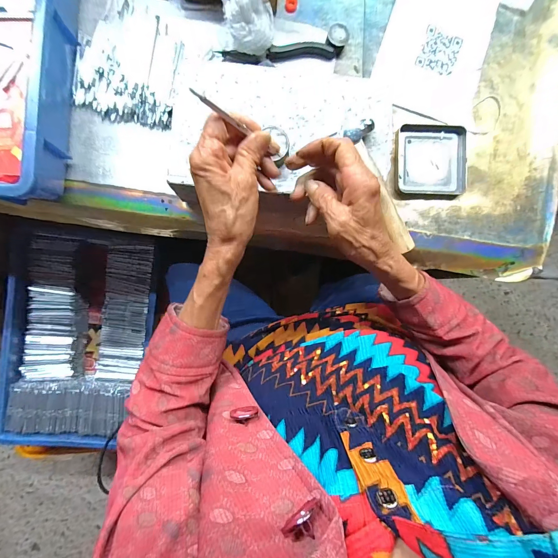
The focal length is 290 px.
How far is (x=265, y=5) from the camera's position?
363 millimetres

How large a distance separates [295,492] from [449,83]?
1.763ft

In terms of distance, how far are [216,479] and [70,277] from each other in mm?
569

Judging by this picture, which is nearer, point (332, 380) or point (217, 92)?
point (332, 380)

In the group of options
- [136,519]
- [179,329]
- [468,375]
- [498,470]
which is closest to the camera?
[498,470]

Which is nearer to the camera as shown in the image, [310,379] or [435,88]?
[310,379]

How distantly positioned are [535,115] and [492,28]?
14.5 centimetres

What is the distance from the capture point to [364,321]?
0.388 m

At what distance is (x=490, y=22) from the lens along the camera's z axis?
1.389ft

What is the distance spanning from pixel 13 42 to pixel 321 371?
568mm

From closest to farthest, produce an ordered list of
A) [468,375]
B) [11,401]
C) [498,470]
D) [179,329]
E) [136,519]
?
1. [498,470]
2. [136,519]
3. [179,329]
4. [468,375]
5. [11,401]

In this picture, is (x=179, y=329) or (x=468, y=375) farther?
(x=468, y=375)

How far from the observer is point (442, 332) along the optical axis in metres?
0.281

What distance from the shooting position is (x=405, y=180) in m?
0.411

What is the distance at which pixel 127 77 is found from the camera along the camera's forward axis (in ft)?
1.209

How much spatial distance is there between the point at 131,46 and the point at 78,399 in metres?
0.623

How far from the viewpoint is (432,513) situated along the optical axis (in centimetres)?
16.1

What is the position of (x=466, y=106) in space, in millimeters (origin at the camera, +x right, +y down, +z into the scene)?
(274, -252, 417)

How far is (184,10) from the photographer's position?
0.397 meters

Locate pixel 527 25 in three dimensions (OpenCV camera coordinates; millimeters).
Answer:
(377, -385, 436)

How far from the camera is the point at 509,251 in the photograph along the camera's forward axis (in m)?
0.414

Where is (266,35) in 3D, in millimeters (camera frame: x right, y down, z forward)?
(-16, -319, 375)

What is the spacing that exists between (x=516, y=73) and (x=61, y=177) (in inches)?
25.85
